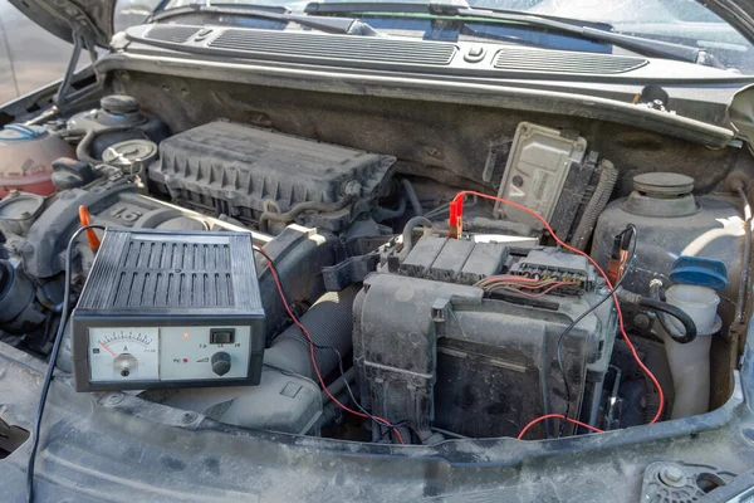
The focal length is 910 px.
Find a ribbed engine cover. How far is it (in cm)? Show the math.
Pixel: (263, 171)
Endpoints: (152, 166), (388, 176)
Size in the image = √((388 − 152)² + (176 − 166)²) = 236 px
Real size ≈ 35.4 cm
Distance from the camera = focal length × real size ÷ size in the image = 910 × 35.4 ÷ 236 = 136.5 cm
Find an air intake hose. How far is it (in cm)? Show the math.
Pixel: (322, 332)
Endpoints: (283, 369), (358, 289)
Size in the image = √((358 − 283)² + (369 − 289)²) = 110 px
Real size ≈ 13.6 cm
Distance from the camera = focal length × real size ÷ size in the image = 910 × 13.6 ÷ 110 = 112.5 cm
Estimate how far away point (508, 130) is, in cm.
127.9
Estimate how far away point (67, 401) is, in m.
0.919
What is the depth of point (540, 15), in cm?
134.7
